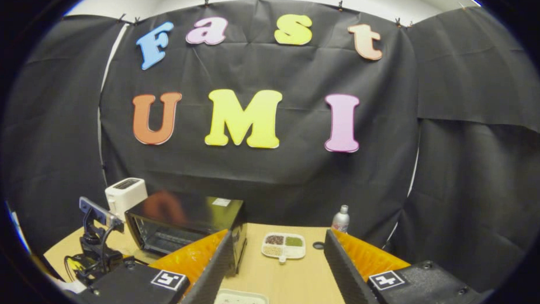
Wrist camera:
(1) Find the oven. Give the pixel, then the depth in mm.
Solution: (188, 225), 413 mm
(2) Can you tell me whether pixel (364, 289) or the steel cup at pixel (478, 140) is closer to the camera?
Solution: I can't tell, because I don't see any steel cup.
